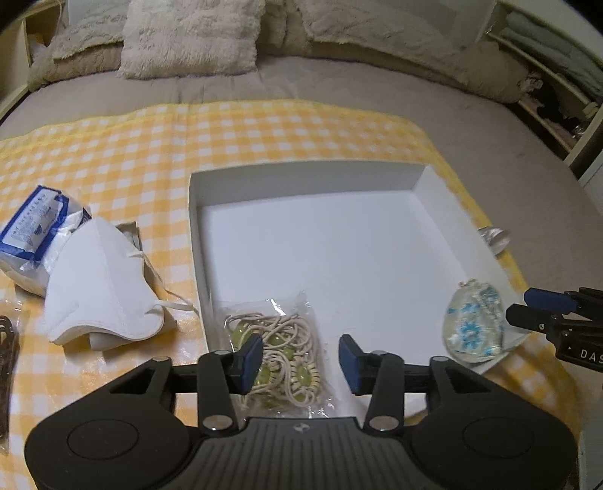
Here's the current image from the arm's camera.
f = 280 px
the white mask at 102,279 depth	0.196m.
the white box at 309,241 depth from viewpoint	0.302m.
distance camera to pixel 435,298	0.295m.
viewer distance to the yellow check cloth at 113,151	0.329m.
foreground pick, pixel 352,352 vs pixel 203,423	Pixel 203,423.
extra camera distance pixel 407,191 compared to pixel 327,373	0.154m.
